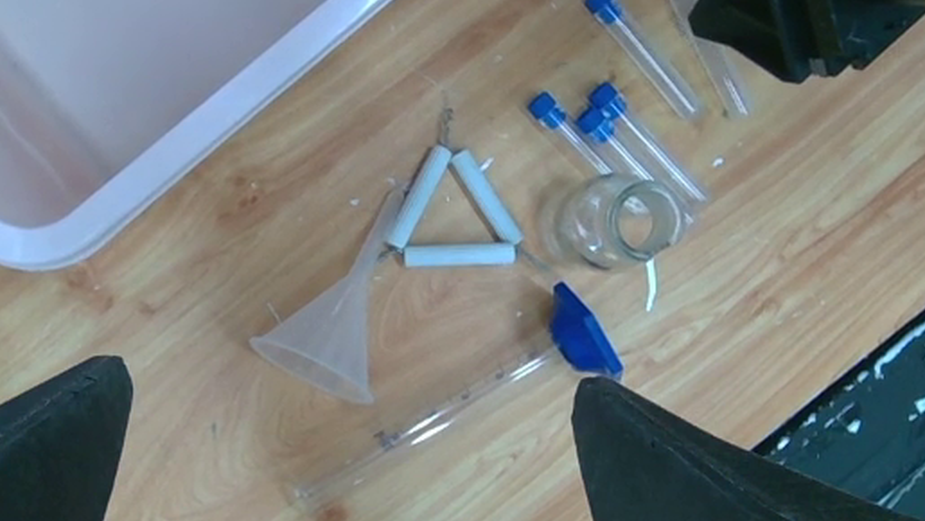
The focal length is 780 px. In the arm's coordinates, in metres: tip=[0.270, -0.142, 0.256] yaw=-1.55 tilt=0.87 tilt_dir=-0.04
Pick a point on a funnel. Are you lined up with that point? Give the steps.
Funnel: at (313, 344)
Spot straight below the gripper: (315, 322)
Gap right in the picture ≈ -0.001 m
Gap up in the picture ≈ -0.009 m
Picture right, in the arm's axes = (cos(yaw), sin(yaw)) = (cos(-1.55), sin(-1.55)) = (0.021, -1.000)
Picture up, in the arm's axes = (-sin(yaw), cos(yaw)) = (1.000, 0.021)
Move = gap right × picture right + gap up × picture up = -0.001 × (0.021, -1.000) + (-0.009) × (1.000, 0.021) = (-0.009, 0.001) m
Goal = tip + move = (0.270, -0.142) + (-0.009, 0.001) = (0.261, -0.141) m
Length of the move = √((-0.009)² + 0.001²) = 0.009 m
Lined up (within 0.02 m)? 0.009 < 0.02, so yes
